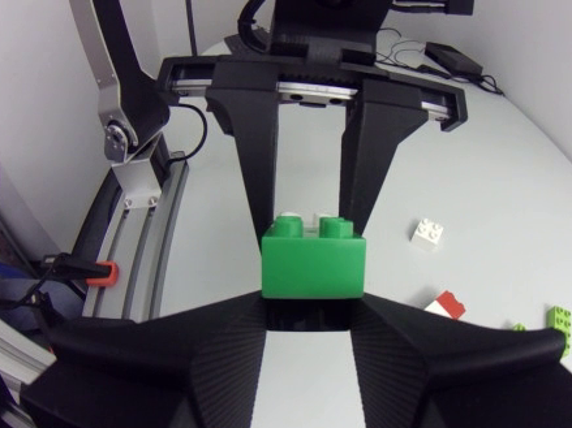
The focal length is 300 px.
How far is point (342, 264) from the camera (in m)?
0.092
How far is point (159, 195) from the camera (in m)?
0.343
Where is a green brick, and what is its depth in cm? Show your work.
Position in the image: (312, 259)
Endpoints: (262, 257), (365, 257)
Apparent size = 365 − 262 = 103 px
Real size ≈ 3.2 cm
Distance from the camera = focal length × real size / apparent size = 300 × 3.2 / 103 = 9.3 cm
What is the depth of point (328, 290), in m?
0.092
